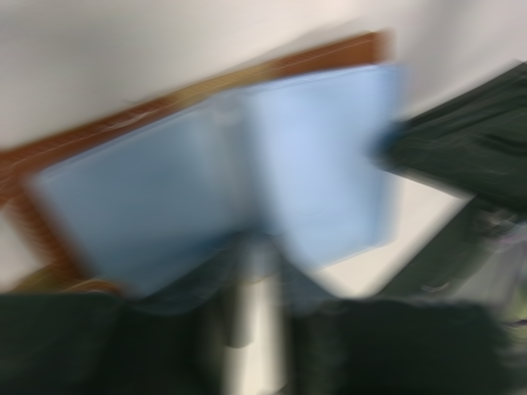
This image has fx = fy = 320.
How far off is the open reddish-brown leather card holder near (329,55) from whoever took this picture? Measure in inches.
5.7 inches

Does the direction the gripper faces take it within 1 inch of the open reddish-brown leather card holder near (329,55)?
no

